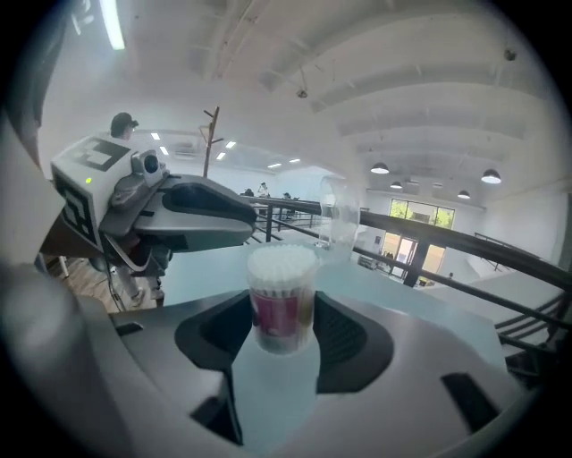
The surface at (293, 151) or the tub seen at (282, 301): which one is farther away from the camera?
surface at (293, 151)

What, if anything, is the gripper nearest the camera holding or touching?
It is holding a clear cylindrical container filled with white-tipped sticks that resemble cotton swabs.

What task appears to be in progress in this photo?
Two grippers appear to be opening or closing a container of what look like cotton swabs.

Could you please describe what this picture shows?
A wide-angle view from a gripper shows a clear container of white-tipped sticks resembling cotton swabs between its jaws, with a second gripper holding a clear round piece above a pale blue table in a bright, white-walled interior with dark railings.

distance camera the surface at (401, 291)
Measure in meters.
0.42

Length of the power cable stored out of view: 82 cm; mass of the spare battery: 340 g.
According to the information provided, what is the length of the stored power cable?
82 cm

